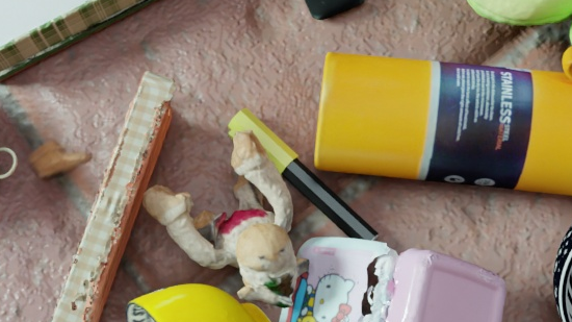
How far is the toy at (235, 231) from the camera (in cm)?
59.6
